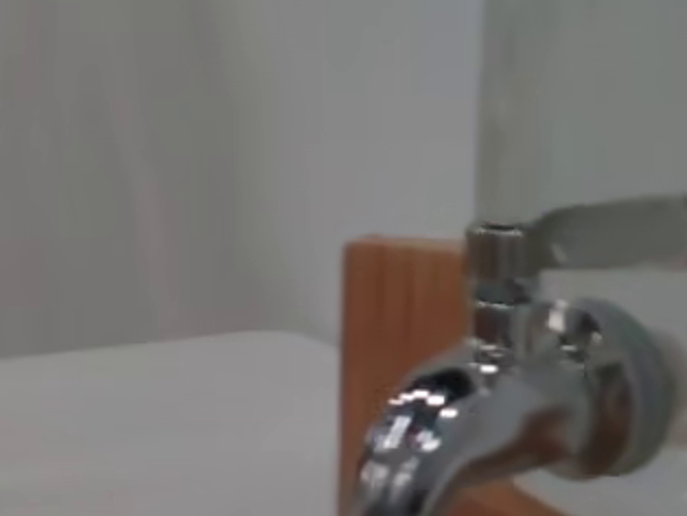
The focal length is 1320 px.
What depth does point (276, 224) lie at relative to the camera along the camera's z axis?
833 millimetres

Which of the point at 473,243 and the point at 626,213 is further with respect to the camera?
the point at 473,243

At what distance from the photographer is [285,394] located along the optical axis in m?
0.666

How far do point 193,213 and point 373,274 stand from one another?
1.998 ft

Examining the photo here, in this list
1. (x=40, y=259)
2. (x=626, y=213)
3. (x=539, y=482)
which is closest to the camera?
(x=626, y=213)

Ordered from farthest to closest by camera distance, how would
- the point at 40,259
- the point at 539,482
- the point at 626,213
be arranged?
the point at 40,259 > the point at 539,482 > the point at 626,213

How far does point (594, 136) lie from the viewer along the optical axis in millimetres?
243

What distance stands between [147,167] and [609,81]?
29.63 inches

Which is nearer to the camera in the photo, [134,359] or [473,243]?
[473,243]

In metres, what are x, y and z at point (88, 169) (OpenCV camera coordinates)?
(-0.197, -0.070, 1.053)

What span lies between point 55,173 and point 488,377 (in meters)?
0.921

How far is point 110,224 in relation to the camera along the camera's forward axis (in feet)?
3.384

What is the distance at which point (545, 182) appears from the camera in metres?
0.253

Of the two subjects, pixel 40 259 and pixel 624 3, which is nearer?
pixel 624 3

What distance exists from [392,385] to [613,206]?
129mm

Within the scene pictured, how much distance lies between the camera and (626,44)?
0.775 feet

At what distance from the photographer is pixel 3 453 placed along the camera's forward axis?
568 millimetres

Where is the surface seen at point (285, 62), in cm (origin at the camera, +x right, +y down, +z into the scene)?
(-3.5, -11.9, 80.2)

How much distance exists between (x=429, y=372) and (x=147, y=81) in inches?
29.60

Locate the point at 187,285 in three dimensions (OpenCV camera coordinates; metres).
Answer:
(-0.108, 0.019, 0.937)

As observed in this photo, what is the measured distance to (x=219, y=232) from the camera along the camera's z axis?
0.894 m

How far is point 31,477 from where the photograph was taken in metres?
0.544

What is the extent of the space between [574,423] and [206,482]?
33.3 cm
